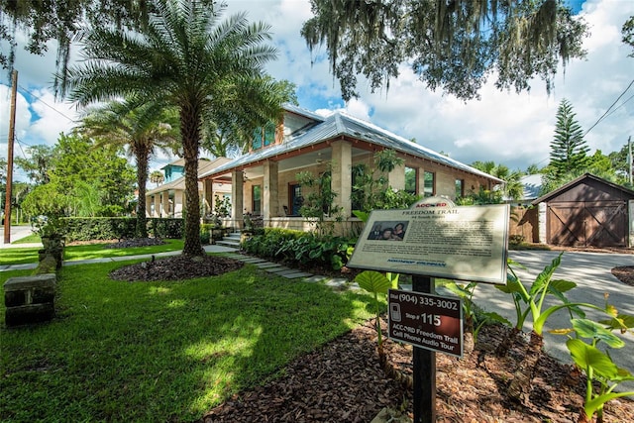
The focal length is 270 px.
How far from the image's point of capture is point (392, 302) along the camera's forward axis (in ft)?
6.53

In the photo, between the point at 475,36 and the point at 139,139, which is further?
the point at 139,139

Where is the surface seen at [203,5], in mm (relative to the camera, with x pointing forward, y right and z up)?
(6527, -2738, 4973)

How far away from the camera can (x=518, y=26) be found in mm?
7582

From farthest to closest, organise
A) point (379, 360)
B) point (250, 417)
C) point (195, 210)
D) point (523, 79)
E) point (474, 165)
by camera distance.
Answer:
1. point (474, 165)
2. point (523, 79)
3. point (195, 210)
4. point (379, 360)
5. point (250, 417)

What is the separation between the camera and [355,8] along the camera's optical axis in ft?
24.9

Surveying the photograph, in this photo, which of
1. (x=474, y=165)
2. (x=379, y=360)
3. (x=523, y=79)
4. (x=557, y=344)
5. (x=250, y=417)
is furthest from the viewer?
(x=474, y=165)

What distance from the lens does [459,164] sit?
50.6 feet

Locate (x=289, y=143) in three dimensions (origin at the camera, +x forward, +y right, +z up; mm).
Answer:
(11688, -1177, 2954)

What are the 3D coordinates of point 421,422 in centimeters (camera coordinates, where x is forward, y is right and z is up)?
(183, 71, -143)

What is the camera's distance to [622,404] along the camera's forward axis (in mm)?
2256

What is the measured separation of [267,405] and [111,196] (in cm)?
3144

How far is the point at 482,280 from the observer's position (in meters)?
1.64

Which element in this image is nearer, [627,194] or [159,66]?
[159,66]

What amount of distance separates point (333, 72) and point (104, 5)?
5.85 m

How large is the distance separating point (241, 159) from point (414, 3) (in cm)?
1015

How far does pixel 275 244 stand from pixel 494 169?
2181cm

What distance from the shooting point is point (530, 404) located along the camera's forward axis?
2182 millimetres

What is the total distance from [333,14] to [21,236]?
25.7 metres

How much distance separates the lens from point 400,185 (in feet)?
38.7

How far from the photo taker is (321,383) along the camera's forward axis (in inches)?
97.7

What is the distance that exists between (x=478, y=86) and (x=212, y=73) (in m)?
10.3

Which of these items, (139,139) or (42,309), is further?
(139,139)
